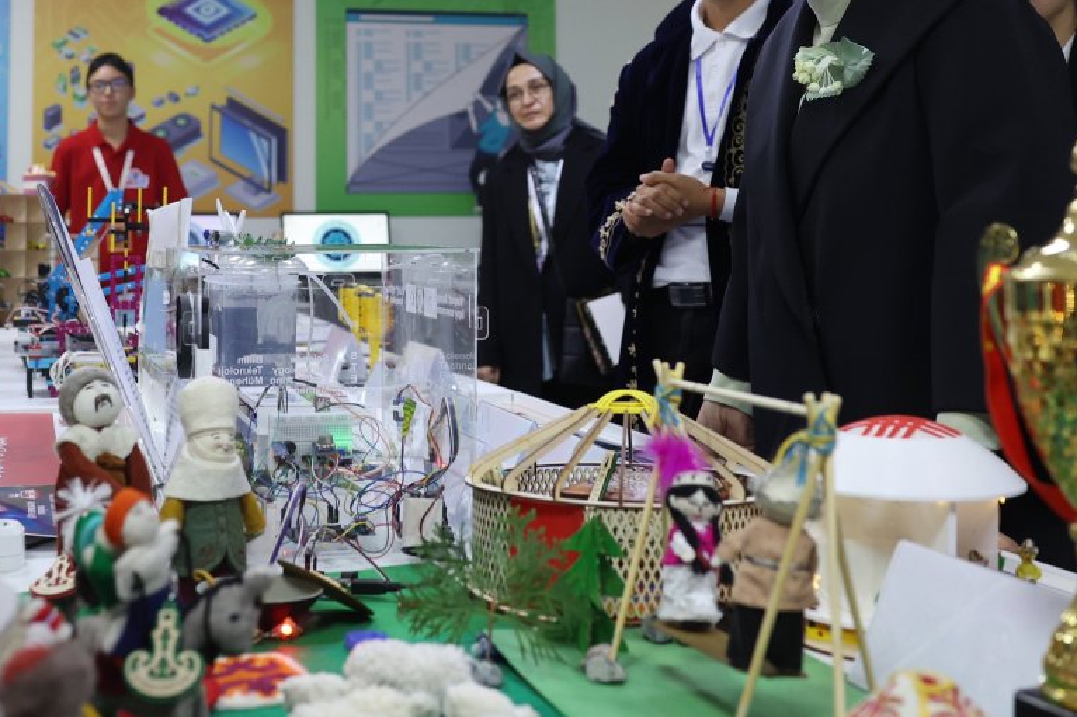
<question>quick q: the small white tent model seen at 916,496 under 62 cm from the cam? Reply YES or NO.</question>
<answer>NO</answer>
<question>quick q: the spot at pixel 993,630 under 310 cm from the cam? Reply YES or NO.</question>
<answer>YES</answer>
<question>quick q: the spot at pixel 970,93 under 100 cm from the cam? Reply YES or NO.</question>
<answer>NO</answer>
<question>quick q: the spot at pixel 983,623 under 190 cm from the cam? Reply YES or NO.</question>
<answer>YES</answer>
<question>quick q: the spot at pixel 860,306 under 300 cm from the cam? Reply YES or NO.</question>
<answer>YES</answer>
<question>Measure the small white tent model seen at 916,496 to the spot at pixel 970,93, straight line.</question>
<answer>That's roughly 71.1 cm.</answer>
